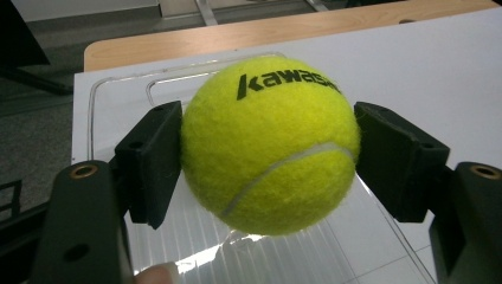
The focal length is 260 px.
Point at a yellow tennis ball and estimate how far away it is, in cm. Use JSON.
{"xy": [269, 147], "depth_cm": 6.6}
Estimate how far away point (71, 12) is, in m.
1.529
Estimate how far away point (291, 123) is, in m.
0.066
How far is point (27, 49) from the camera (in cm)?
100.9
